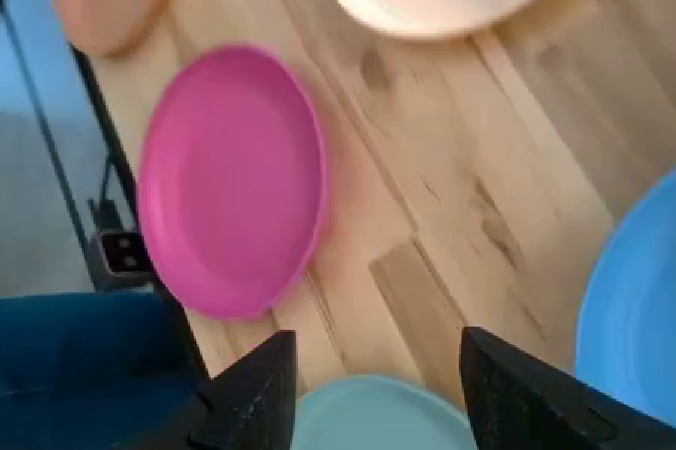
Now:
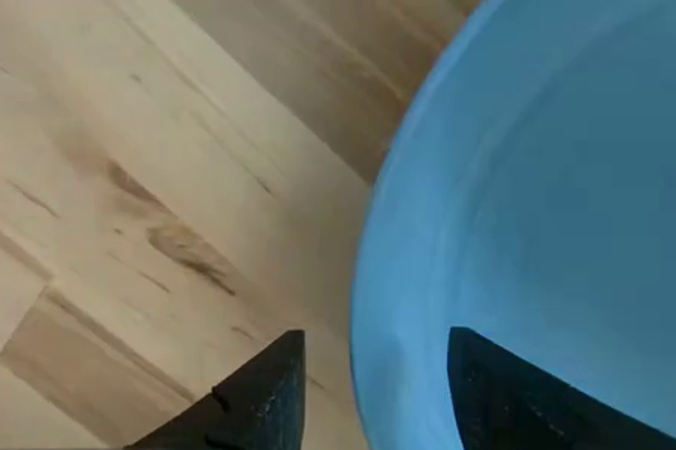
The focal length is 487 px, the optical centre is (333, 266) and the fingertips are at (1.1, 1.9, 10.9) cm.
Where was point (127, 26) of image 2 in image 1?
[516, 117]
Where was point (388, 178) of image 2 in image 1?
[628, 220]
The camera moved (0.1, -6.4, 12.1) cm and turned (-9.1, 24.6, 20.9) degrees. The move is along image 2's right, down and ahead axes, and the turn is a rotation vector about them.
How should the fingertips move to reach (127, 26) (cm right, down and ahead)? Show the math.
Match in image 1: (516, 117)
Lens distortion: small
Without the rotation = (516, 117) rotated by (9.1, -24.6, -20.9) degrees = (227, 16)
Disparity in x = 227 - 127 = 100 px
Pixels from centre = 227 - 333 = -106 px
Depth = (focal length * move right - pixels from centre * move ahead) / disparity = (487 * 0.1 - (-106) * 12.1) / 100 = (48.7 - (-1282.6)) / 100 = 1331.3 / 100 = 13.3 cm
Right of the camera ≈ -5.7 cm
Down from the camera ≈ -6.7 cm
Offset = (right, down, depth) - fingertips = (-5.7, -6.7, 13.3) - (1.1, 1.9, 10.9) = (-6.8, -8.6, 2.4) cm
Between the fingers? no
